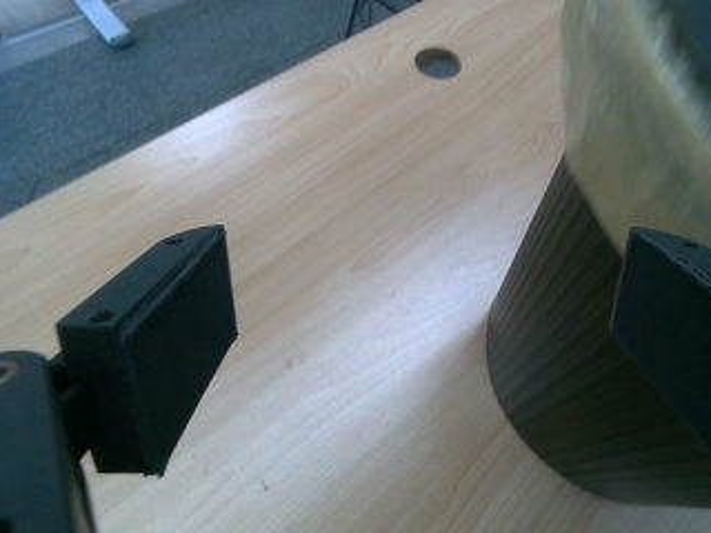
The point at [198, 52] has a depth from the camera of 142.6 cm.
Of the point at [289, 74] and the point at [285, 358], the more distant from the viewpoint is the point at [289, 74].
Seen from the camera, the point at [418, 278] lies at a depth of 37.5 cm.
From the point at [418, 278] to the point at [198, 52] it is 132.1 cm.
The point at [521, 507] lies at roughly 29.7 cm from the camera.
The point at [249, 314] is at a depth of 36.1 cm.
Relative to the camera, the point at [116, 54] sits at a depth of 141.2 cm.
